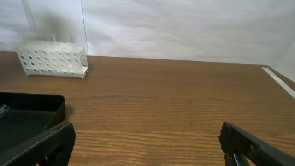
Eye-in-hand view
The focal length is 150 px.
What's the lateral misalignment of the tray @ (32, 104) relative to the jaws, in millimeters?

left 260 millimeters

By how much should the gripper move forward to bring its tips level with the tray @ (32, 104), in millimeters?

about 161 millimeters

